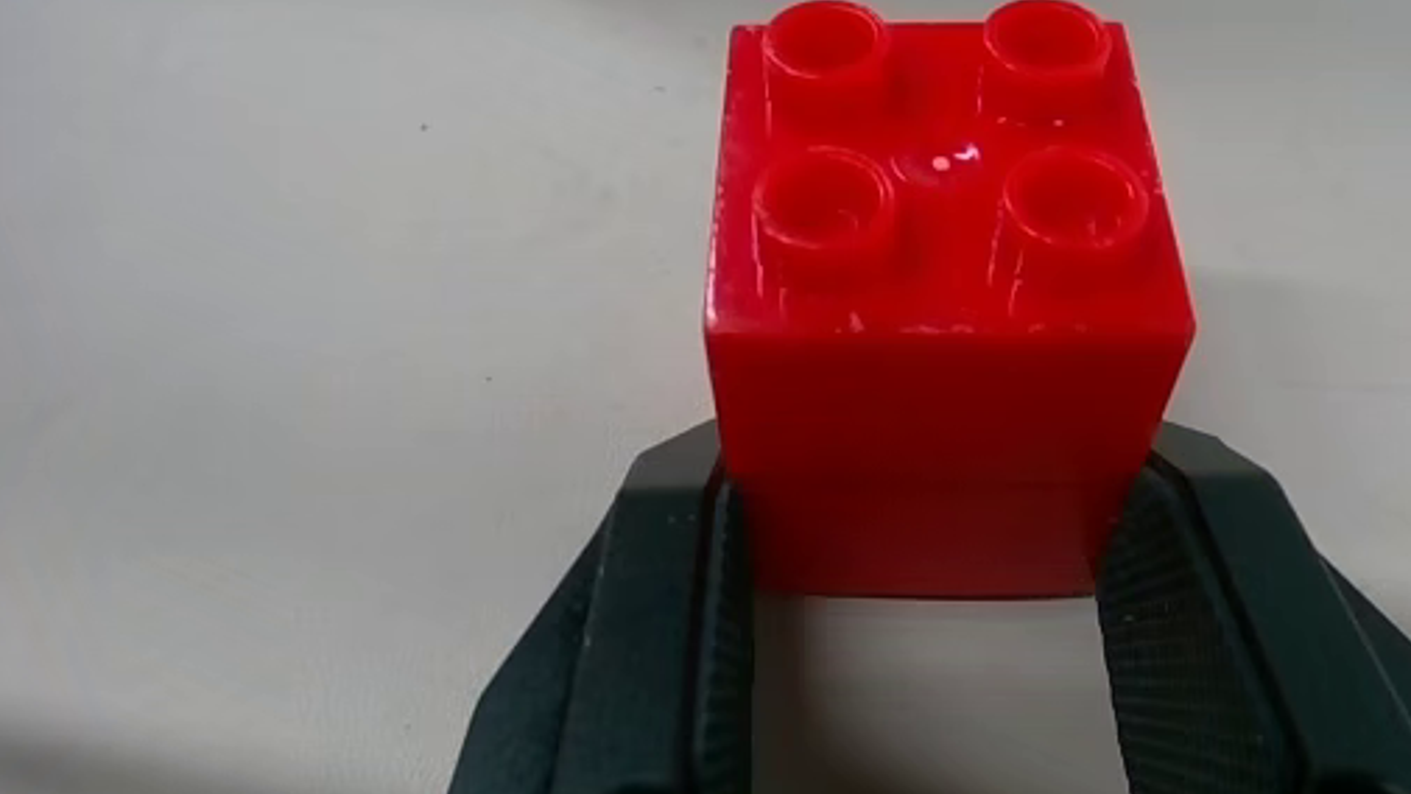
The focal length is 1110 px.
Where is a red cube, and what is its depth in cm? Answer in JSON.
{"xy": [948, 311], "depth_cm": 7.0}
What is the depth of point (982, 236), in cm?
7.4
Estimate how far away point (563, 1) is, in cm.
13.6
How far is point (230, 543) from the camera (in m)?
0.099
